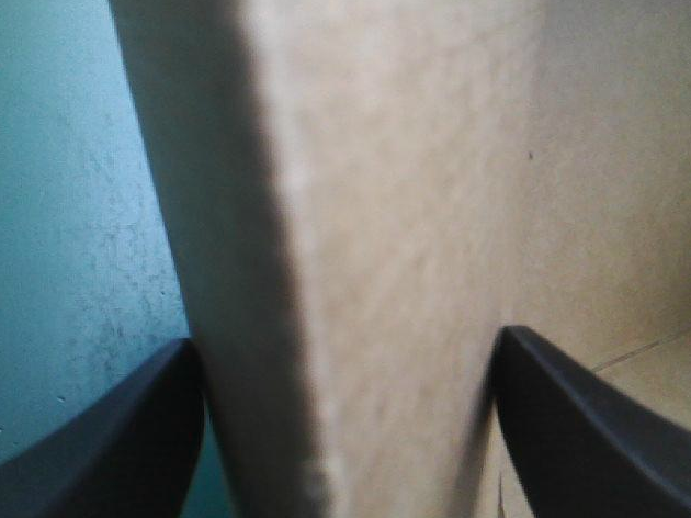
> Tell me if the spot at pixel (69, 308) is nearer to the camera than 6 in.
No.
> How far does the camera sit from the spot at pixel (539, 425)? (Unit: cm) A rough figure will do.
10 cm.
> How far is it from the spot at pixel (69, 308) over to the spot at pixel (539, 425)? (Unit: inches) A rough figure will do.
11 in.
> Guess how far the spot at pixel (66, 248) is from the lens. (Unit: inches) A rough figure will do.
13 in.
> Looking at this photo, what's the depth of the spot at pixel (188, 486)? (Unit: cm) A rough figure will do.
11 cm.
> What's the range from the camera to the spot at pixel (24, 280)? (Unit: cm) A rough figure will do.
31 cm.
